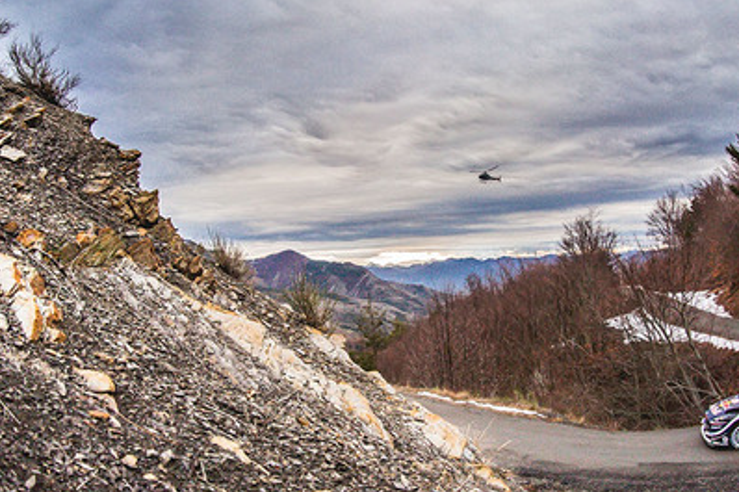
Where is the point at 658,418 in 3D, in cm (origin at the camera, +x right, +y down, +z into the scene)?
(1255, 751, 2516)

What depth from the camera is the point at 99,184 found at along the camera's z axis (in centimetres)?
796

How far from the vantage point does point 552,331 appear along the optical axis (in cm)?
4110

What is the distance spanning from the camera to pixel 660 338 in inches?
1057

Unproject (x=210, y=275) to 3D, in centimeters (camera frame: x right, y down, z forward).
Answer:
(-209, 41, 804)

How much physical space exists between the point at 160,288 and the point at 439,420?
3.75m

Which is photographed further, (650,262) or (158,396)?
(650,262)

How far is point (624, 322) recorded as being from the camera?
27996 millimetres

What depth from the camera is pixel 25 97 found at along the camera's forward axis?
8.87 metres

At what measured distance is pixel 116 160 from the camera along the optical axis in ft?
28.9

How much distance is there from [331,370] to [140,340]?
2698 mm

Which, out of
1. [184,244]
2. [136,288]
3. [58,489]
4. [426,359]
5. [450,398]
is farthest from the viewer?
[426,359]

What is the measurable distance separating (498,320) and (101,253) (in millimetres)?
44412

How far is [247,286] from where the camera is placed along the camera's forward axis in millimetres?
9029

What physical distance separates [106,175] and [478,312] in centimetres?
4666

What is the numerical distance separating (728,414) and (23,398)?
15.7 meters

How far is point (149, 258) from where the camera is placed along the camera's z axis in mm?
7045

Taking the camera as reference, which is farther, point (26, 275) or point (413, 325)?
point (413, 325)

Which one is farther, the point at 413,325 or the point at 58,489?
the point at 413,325

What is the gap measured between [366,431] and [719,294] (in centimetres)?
5040

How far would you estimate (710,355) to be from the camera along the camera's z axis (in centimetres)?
2684

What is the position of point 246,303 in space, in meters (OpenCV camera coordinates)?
(-1.63, 0.78, 8.06)

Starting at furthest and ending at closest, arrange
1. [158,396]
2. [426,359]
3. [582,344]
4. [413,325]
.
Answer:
[413,325]
[426,359]
[582,344]
[158,396]
